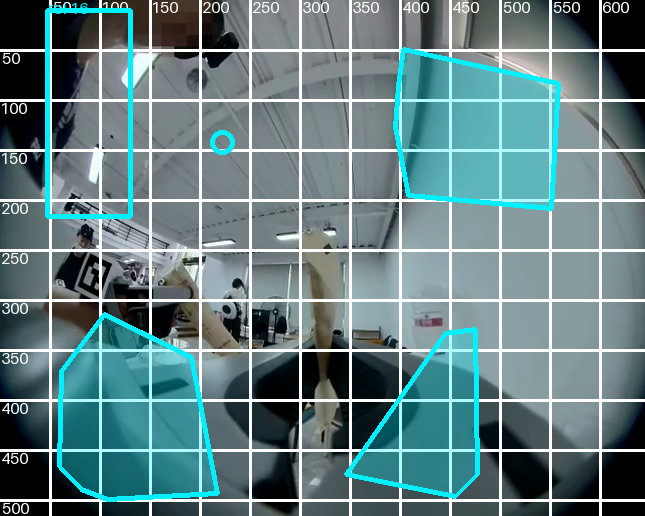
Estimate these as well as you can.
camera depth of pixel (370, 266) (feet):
13.6
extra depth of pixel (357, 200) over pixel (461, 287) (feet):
5.4
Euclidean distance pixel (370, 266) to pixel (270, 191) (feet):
10.2
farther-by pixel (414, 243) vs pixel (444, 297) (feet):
2.7
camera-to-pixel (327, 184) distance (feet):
7.1
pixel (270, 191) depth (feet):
7.5
